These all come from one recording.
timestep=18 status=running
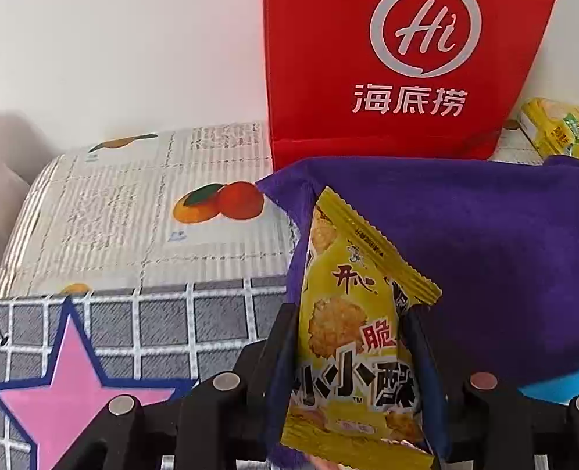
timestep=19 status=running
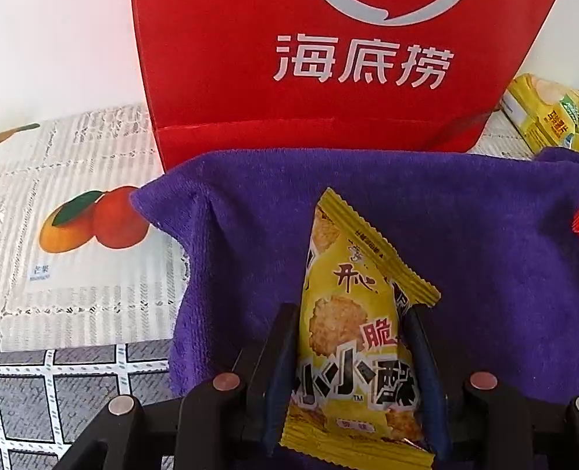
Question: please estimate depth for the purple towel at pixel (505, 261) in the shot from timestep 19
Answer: It's 7.9 inches away.

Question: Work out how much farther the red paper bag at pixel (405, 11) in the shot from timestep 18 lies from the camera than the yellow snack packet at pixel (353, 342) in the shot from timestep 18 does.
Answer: Roughly 4.1 inches.

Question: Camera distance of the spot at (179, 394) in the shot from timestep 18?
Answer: About 8.3 inches from the camera.

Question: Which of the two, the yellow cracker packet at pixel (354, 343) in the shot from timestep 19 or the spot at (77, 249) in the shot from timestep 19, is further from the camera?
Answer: The spot at (77, 249) in the shot from timestep 19, it's more distant.

